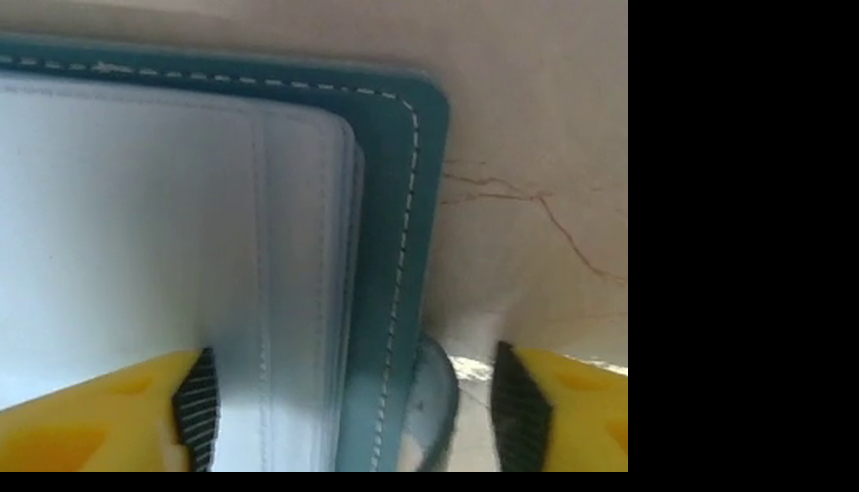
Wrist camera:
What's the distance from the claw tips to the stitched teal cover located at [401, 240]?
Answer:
2.4 centimeters
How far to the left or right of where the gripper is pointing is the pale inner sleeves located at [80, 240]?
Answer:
4.1 centimeters left
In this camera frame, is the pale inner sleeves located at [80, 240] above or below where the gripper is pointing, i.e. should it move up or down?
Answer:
Up
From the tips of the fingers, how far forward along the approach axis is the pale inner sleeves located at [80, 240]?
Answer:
0.9 centimeters
